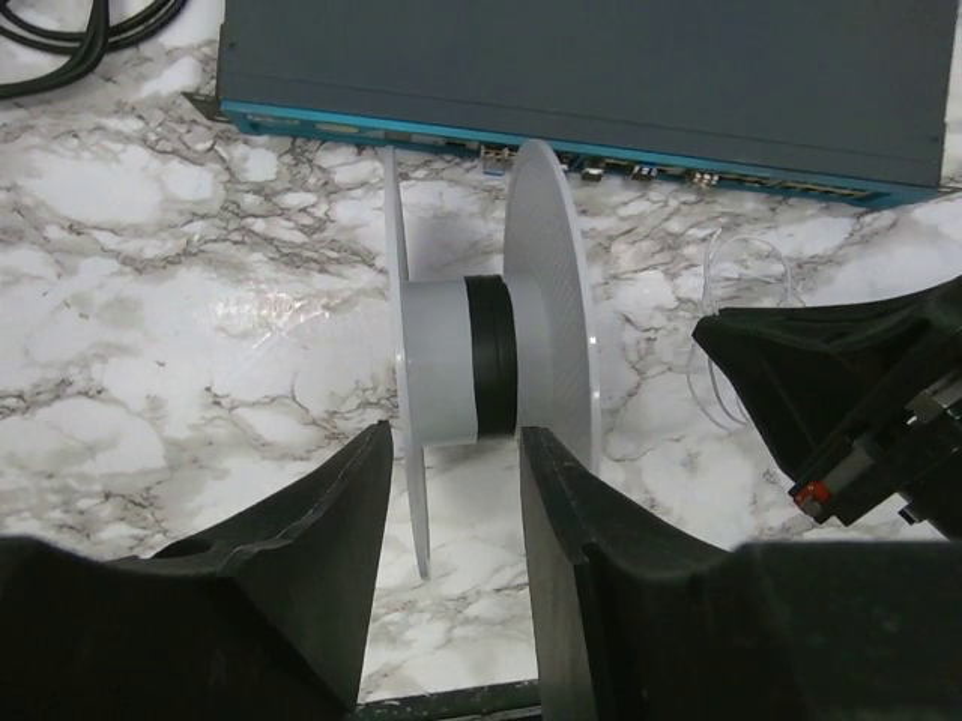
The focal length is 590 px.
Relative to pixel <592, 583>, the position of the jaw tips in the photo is higher.
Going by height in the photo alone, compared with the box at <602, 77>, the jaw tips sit lower.
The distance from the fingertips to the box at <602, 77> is 28.4 centimetres.
